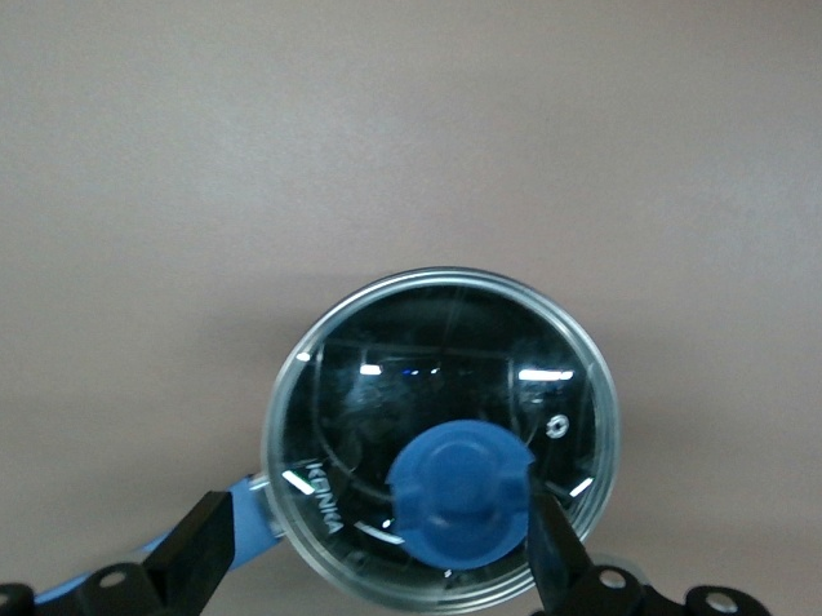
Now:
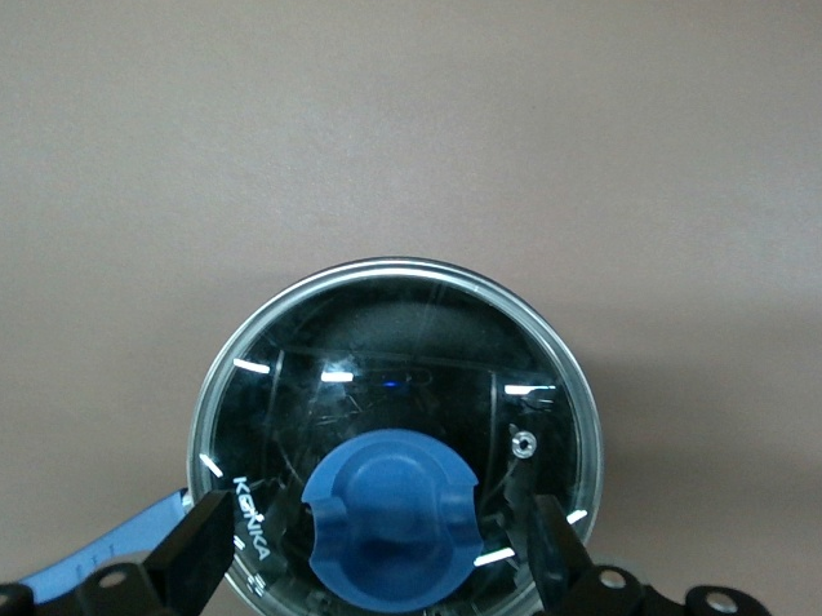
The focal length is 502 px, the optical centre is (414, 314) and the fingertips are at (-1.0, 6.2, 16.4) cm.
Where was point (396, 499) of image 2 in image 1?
[461, 477]
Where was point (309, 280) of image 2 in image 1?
[363, 293]
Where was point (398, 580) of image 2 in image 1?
[464, 542]
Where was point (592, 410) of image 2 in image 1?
[614, 394]
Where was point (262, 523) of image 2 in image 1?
[337, 502]
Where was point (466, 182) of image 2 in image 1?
[485, 188]
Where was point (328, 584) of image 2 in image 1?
[410, 548]
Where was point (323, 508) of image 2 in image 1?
[405, 487]
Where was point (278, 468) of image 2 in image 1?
[344, 453]
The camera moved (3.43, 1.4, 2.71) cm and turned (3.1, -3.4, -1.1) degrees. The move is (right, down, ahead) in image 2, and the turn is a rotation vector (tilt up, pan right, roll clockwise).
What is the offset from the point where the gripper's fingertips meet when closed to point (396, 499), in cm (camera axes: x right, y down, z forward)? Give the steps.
In image 1: (461, 477)
Lens distortion: small
With the camera's turn undone = (461, 477) rotated by (-3.1, 3.4, 1.1) degrees = (489, 510)
Disparity in x = 489 − 396 = 93 px
Pixels from centre = 489 − 414 = 75 px
Depth = (focal length × move right − pixels from centre × move ahead) ÷ disparity = (502 × 3.43 − 75 × 2.71) ÷ 93 = (1721.86 − 203.25) ÷ 93 = 1518.61 ÷ 93 = 16.3 cm
Right of the camera = (x − centre x) × depth ÷ focal length = (396 − 414) × 16.3 ÷ 502 = -0.6 cm
Down from the camera = (y − centre y) × depth ÷ focal length = (499 − 314) × 16.3 ÷ 502 = 6.0 cm
Offset = (right, down, depth) − fingertips = (-0.6, 6.0, 16.3) − (-1.0, 6.2, 16.4) = (0.4, -0.2, -0.1) cm
Would the fingertips close on that exact spot? yes
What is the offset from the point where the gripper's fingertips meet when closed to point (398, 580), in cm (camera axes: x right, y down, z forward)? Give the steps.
In image 1: (464, 542)
Lens distortion: small
With the camera's turn undone = (464, 542) rotated by (-3.1, 3.4, 1.1) degrees = (491, 579)
Disparity in x = 491 − 398 = 93 px
Pixels from centre = 491 − 414 = 77 px
Depth = (focal length × move right − pixels from centre × move ahead) ÷ disparity = (502 × 3.43 − 77 × 2.71) ÷ 93 = (1721.86 − 208.67) ÷ 93 = 1513.19 ÷ 93 = 16.3 cm
Right of the camera = (x − centre x) × depth ÷ focal length = (398 − 414) × 16.3 ÷ 502 = -0.5 cm
Down from the camera = (y − centre y) × depth ÷ focal length = (580 − 314) × 16.3 ÷ 502 = 8.6 cm
Offset = (right, down, depth) − fingertips = (-0.5, 8.6, 16.3) − (-1.0, 6.2, 16.4) = (0.5, 2.4, -0.1) cm
Would the fingertips close on that exact spot? no
